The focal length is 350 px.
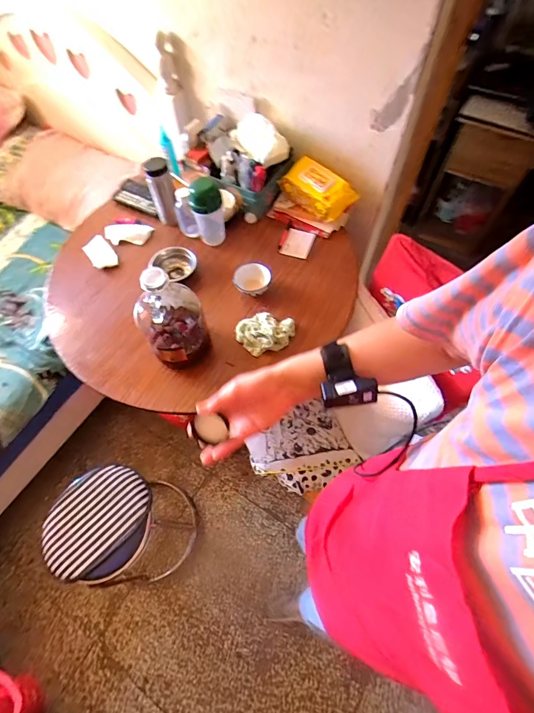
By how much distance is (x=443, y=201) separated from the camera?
243.0 centimetres

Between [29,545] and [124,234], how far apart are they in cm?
126.4

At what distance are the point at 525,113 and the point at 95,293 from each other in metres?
2.147

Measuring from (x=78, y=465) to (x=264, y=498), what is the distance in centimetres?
82.6

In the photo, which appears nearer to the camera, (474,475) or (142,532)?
(474,475)

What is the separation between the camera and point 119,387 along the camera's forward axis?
839 mm

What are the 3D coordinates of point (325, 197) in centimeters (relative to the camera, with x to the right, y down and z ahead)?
(16.6, -45.2, 104.6)

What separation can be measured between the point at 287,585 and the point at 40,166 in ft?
6.375

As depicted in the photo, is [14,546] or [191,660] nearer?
[191,660]

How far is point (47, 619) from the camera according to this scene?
1222 millimetres

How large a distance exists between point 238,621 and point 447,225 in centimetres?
250.6

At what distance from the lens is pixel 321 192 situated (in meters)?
1.042

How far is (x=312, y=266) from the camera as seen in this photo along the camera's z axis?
104.1 cm

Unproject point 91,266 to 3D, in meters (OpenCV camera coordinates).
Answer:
(-0.503, -0.255, 1.004)

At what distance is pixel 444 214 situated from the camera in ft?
7.951

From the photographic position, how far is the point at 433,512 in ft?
0.880

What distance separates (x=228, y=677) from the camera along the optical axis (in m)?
1.148

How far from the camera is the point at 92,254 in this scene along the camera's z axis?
1024mm

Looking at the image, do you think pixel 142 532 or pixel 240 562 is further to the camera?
pixel 240 562

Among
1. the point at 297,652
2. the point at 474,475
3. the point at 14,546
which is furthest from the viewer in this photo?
the point at 14,546

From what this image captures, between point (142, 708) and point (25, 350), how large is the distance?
1270 mm

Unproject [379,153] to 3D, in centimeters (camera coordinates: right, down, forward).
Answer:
(32.5, -59.1, 108.6)

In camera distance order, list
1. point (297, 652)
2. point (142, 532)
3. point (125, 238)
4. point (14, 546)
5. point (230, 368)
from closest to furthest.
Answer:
point (230, 368), point (142, 532), point (125, 238), point (297, 652), point (14, 546)
